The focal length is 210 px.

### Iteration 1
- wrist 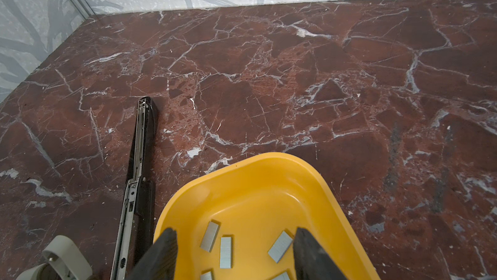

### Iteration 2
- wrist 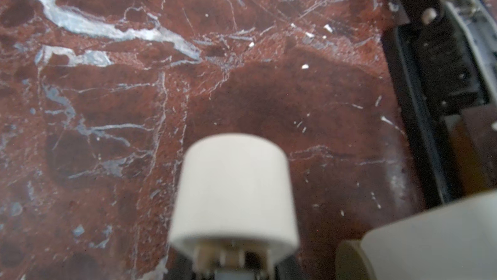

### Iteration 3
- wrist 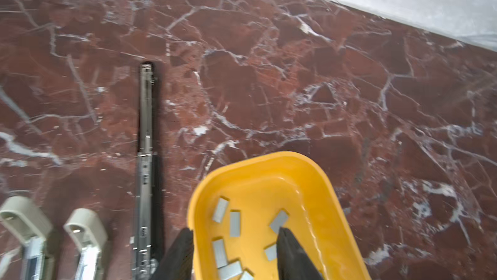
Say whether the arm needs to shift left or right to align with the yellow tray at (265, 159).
right
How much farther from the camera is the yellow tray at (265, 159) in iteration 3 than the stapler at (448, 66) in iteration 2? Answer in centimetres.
15.8
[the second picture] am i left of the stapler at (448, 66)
Yes
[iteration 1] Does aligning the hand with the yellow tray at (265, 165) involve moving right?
Yes
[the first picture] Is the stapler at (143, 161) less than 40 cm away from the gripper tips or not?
Yes
